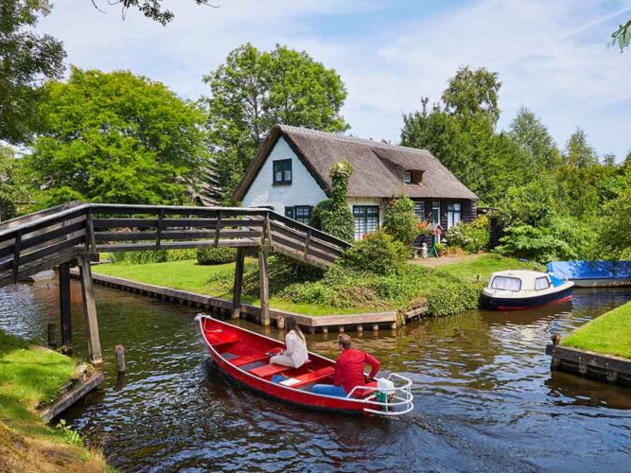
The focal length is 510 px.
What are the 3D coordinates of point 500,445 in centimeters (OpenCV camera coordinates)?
(336, 378, 921)

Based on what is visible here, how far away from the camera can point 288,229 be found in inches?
805

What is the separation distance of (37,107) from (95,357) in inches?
310

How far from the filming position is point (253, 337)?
14858 mm

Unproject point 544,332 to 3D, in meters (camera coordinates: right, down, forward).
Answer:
(8.15, 3.42, 18.10)

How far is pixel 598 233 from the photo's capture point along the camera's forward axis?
2911cm

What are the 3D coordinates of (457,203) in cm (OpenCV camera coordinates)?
(1044, -241, 3742)

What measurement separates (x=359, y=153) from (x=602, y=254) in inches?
608

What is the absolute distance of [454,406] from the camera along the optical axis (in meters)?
11.1

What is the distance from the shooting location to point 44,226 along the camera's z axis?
12985 mm

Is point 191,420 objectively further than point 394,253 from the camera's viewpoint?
No

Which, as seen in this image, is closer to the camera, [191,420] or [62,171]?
[191,420]

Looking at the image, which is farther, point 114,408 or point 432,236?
point 432,236

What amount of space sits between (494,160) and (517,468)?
43.6 m

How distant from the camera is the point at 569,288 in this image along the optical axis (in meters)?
23.1

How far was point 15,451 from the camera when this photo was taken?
5.92 meters

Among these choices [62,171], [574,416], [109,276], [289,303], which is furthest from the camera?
[62,171]

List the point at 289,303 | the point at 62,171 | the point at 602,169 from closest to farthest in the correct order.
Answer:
the point at 289,303 → the point at 62,171 → the point at 602,169

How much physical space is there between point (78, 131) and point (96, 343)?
29066mm

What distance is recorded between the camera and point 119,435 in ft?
32.6

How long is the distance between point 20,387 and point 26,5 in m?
10.9

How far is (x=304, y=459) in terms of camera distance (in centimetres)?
896

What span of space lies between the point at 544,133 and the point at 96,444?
7285cm
